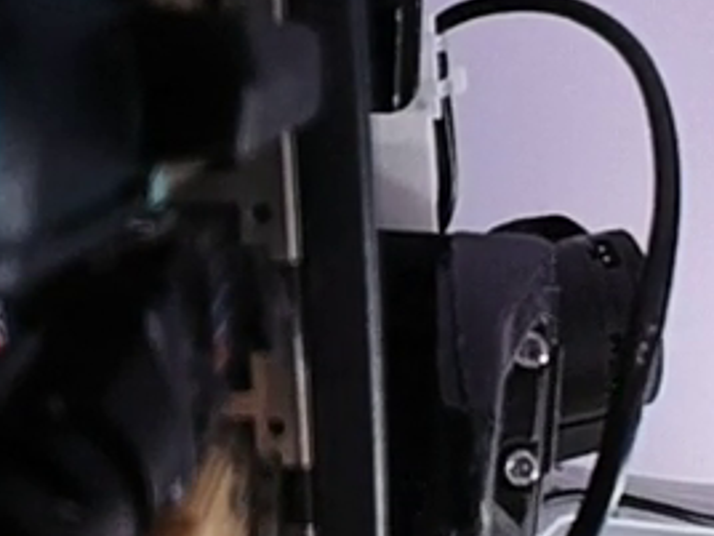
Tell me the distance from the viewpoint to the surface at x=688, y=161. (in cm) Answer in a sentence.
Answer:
From the lens, the surface at x=688, y=161 is about 74.1 centimeters away.
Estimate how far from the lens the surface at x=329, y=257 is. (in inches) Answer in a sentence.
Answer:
The estimated depth of the surface at x=329, y=257 from the camera is 3.0 inches.
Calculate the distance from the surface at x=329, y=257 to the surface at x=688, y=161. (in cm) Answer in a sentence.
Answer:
The vector from the surface at x=329, y=257 to the surface at x=688, y=161 has a length of 72.8 centimeters.
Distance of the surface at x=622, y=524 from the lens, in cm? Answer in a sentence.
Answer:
The surface at x=622, y=524 sits 33.0 centimeters from the camera.
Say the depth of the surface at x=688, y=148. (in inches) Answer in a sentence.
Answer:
Along the camera's viewing axis, the surface at x=688, y=148 is 29.2 inches out.
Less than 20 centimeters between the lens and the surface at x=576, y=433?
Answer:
no
